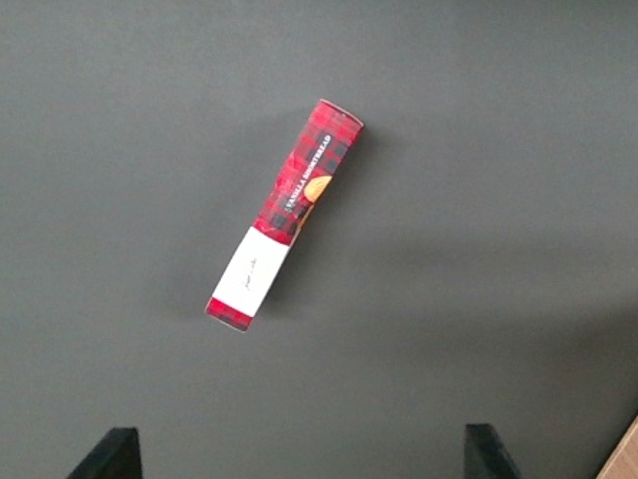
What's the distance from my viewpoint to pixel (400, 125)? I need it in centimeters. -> Approx. 54cm.
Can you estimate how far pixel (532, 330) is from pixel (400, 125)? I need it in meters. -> Approx. 0.26m.
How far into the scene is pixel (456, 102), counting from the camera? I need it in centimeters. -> Approx. 53cm.
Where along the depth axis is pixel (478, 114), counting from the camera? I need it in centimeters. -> Approx. 53cm.
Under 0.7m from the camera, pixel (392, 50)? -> Yes.
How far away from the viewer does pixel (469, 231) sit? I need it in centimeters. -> Approx. 56cm.
